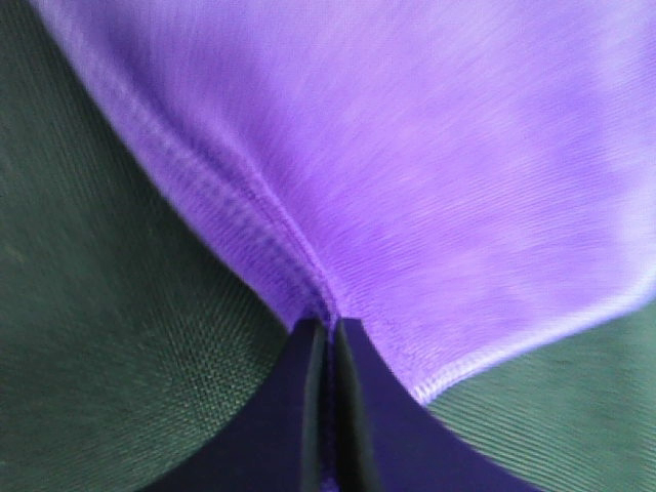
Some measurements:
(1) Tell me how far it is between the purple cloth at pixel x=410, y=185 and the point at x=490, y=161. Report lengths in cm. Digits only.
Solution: 2.9
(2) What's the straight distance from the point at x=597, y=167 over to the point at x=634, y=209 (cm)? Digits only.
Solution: 2.2
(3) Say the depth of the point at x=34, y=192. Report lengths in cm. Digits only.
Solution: 11.8
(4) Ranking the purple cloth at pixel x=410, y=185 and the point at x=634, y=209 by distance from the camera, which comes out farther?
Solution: point at x=634, y=209
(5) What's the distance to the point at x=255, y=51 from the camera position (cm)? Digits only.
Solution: 12.9
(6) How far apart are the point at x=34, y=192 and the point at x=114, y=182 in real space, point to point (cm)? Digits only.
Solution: 1.7
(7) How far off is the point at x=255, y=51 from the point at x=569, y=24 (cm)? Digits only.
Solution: 10.2
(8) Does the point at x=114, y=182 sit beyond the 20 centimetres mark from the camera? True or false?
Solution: False.
